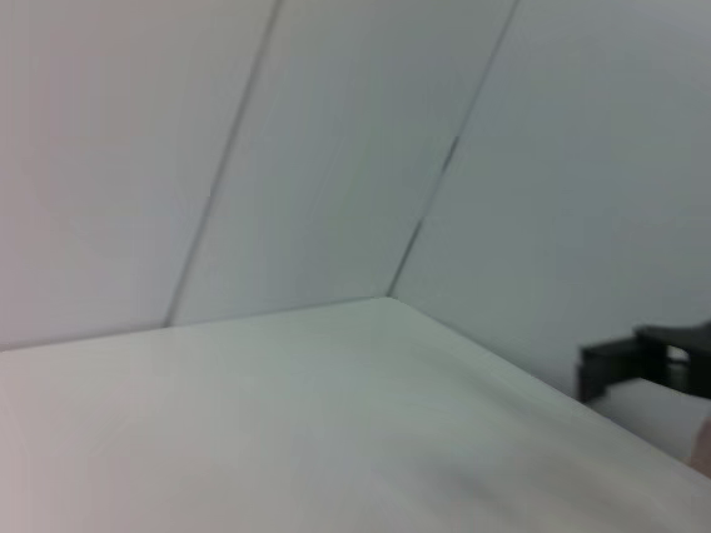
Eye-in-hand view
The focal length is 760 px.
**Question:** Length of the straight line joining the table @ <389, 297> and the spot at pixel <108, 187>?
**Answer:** My estimate is 48.5cm.

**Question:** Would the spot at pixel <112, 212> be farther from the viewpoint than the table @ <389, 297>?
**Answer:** No.

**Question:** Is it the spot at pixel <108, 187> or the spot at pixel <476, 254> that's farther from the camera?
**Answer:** The spot at pixel <476, 254> is the more distant one.

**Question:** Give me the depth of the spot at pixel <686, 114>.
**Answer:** About 74.4cm from the camera.

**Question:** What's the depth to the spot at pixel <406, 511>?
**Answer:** 49.1cm from the camera.

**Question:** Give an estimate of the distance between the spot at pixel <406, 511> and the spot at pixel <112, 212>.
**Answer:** Looks like 27.4cm.

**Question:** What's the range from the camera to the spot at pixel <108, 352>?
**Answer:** Close to 53.8cm.

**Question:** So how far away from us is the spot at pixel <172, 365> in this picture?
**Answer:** 55.3cm, roughly.

